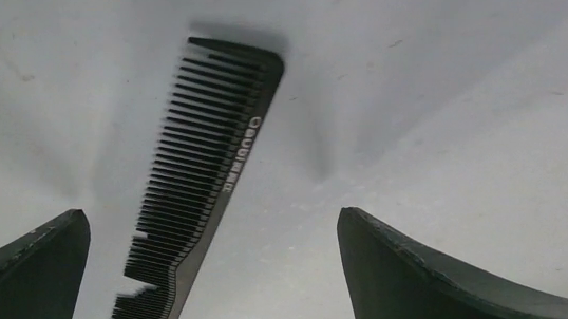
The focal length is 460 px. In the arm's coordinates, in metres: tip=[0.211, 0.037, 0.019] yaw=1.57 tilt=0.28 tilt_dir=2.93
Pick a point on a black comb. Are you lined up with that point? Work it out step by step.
Black comb: pixel (230, 73)
Spot straight below the gripper: (209, 196)
Error right in the image ~ 0.006 m
Error up in the image ~ 0.046 m
Image right, in the arm's axes = (cos(yaw), sin(yaw)) = (cos(1.57), sin(1.57)) = (0.001, 1.000)
Image up, in the arm's axes = (-sin(yaw), cos(yaw)) = (-1.000, 0.001)
Move = error right * image right + error up * image up = 0.006 * (0.001, 1.000) + 0.046 * (-1.000, 0.001) = (-0.046, 0.006) m
Goal = tip + move = (0.211, 0.037) + (-0.046, 0.006) = (0.165, 0.043) m
Distance to move = sqrt((-0.046)**2 + 0.006**2) = 0.046 m
Lined up (within 0.02 m)? 0.046 >= 0.02, so no
